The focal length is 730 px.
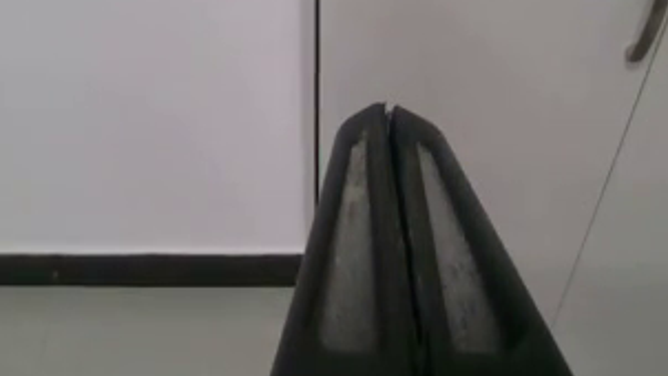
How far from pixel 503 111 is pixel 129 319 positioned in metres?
0.834

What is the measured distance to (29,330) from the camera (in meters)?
1.220

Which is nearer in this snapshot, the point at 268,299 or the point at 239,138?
the point at 239,138

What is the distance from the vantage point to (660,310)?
0.859 m

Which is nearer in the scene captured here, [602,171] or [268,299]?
[602,171]

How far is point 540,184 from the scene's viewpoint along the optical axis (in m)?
0.703

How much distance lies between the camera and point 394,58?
58.9 centimetres

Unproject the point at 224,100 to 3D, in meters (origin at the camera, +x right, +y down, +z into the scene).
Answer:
(-0.155, -0.124, 1.017)

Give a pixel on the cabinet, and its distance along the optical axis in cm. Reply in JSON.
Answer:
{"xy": [620, 65], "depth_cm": 60.7}

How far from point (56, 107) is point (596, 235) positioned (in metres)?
0.734

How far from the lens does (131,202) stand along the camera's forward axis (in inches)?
45.45

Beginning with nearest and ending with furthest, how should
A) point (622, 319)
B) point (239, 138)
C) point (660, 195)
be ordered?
point (660, 195) → point (622, 319) → point (239, 138)

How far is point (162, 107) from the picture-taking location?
1021 mm

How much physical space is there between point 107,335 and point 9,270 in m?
0.206

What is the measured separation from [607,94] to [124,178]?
0.749 meters

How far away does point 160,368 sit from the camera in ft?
3.883

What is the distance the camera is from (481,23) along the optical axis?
1.868ft

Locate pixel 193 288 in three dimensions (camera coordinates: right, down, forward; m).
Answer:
(-0.248, 0.176, 1.280)
